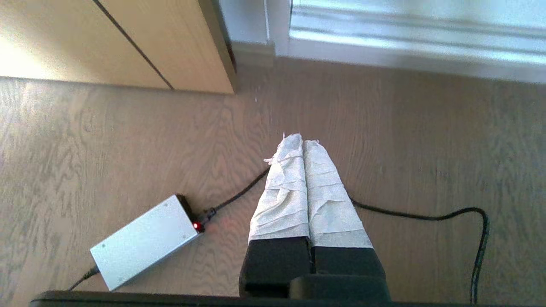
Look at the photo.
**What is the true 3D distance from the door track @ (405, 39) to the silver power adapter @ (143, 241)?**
Around 76.8 centimetres

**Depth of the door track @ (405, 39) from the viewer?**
Around 66.4 centimetres

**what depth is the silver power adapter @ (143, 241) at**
Around 59.5 centimetres

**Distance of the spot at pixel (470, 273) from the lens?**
Around 60.7 centimetres

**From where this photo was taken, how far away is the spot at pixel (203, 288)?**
Around 62.5 centimetres

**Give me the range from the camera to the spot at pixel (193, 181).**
Around 67.5 centimetres

